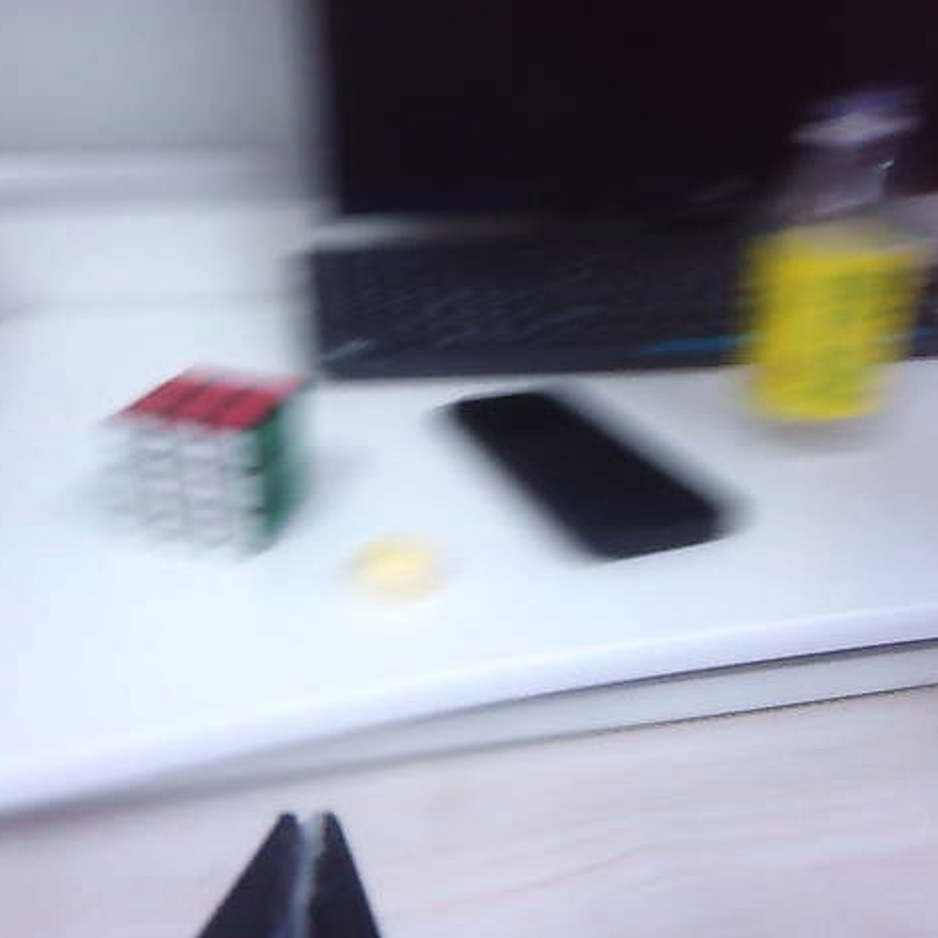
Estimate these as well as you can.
What's the distance to the bottle @ (837, 267) from the camera position? Use inches. No need to be exact. Just the number. -> 16
In order to align with the bottle @ (837, 267), should the arm translate left or right? -> right
